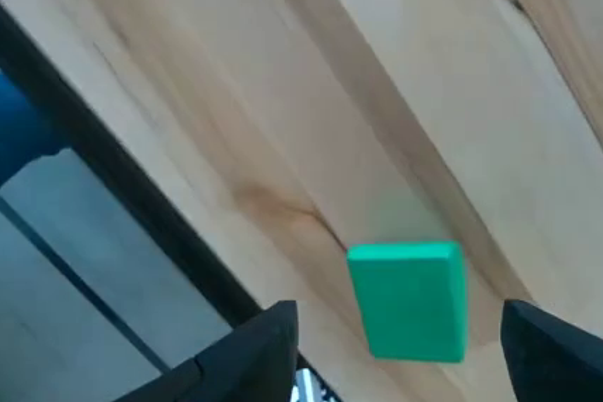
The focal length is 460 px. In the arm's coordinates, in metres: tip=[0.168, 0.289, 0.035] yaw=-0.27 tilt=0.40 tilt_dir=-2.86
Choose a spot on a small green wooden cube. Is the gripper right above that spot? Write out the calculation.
Small green wooden cube: pixel (409, 301)
Going straight down, the gripper lands at: (439, 237)
Offset right in the picture ≈ -0.006 m
Offset up in the picture ≈ -0.022 m
Picture right, in the arm's axes = (cos(yaw), sin(yaw)) = (cos(-0.27), sin(-0.27)) = (0.964, -0.267)
Picture up, in the arm's axes = (-sin(yaw), cos(yaw)) = (0.267, 0.964)
Move = offset right · picture right + offset up · picture up = -0.006 · (0.964, -0.267) + (-0.022) · (0.267, 0.964) = (-0.012, -0.020) m
Target = tip + move = (0.168, 0.289) + (-0.012, -0.020) = (0.156, 0.269) m
Length of the move = √((-0.012)² + (-0.020)²) = 0.023 m
Lined up (within 0.02 m)? 0.023 ≥ 0.02, so no
